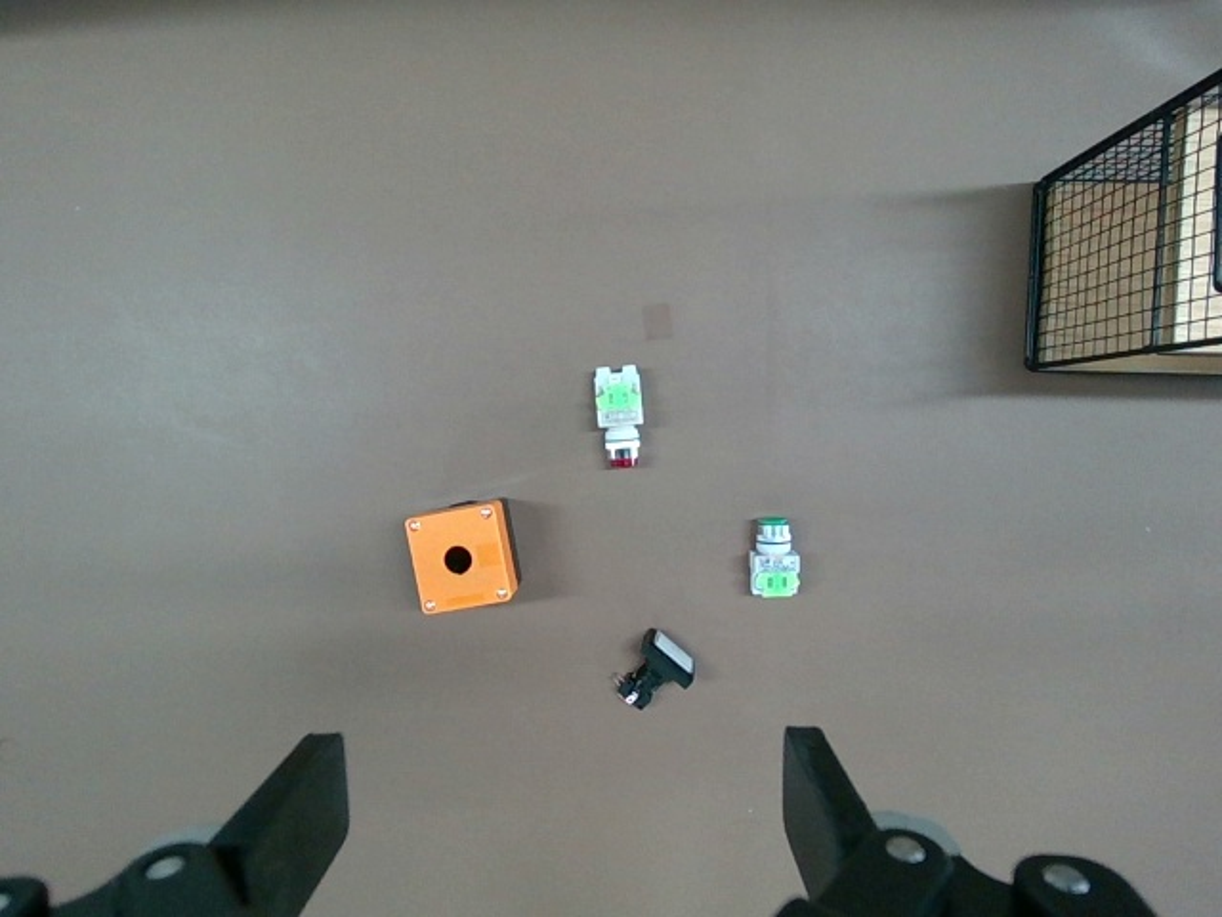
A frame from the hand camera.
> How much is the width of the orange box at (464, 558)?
Approx. 8.0cm.
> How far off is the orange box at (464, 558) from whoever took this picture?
Approx. 58.1cm.
